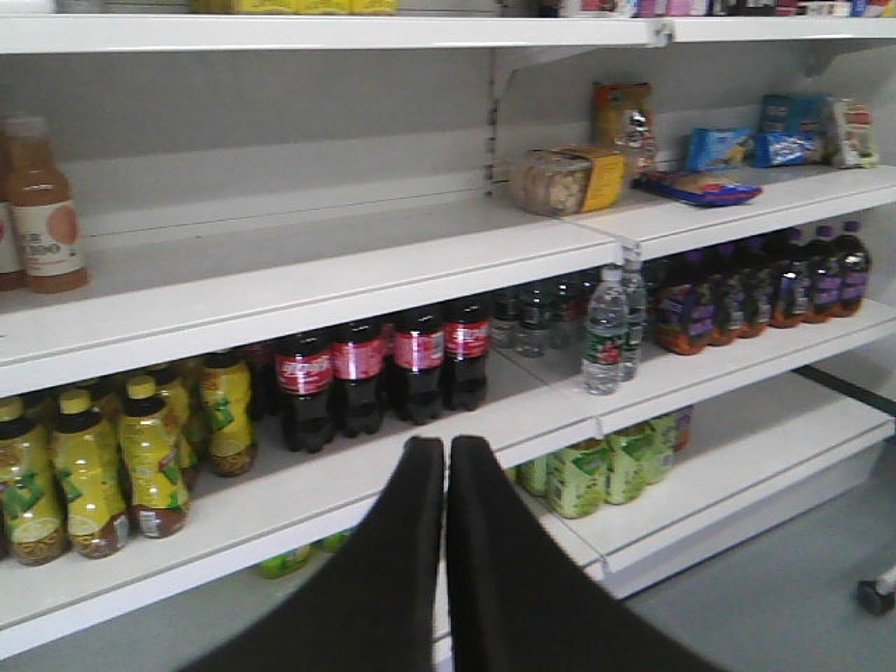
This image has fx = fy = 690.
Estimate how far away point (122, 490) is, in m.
0.835
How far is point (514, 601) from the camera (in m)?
0.070
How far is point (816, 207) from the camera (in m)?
1.215
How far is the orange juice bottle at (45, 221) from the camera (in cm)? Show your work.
Physical size ~ 19.4 cm
Opposite edges: (23, 118), (60, 290)
Apparent size = sqrt((60 - 23)**2 + (290 - 118)**2) = 176 px
Depth = focal length * physical size / apparent size = 690 * 19.4 / 176 = 76.1 cm
